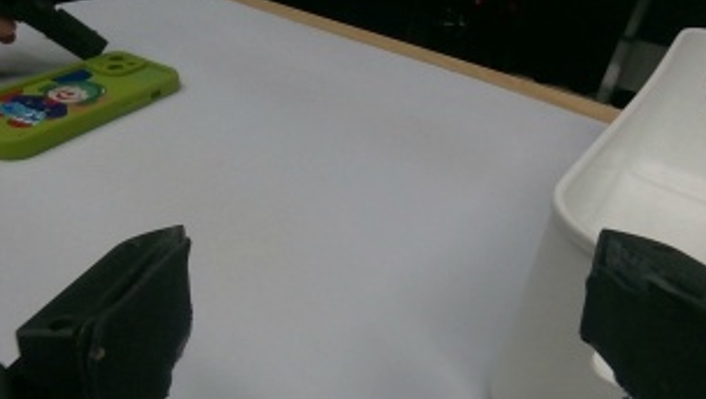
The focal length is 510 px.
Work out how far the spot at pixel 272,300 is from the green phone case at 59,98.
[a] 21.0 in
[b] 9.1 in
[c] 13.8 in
b
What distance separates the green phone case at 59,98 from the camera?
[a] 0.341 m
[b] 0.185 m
a
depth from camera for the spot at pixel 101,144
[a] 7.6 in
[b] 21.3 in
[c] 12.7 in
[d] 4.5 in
c
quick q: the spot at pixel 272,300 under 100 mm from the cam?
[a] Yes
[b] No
b
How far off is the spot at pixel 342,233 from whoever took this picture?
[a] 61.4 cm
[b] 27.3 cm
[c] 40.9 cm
b
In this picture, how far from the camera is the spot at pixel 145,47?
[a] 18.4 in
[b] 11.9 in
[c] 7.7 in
a
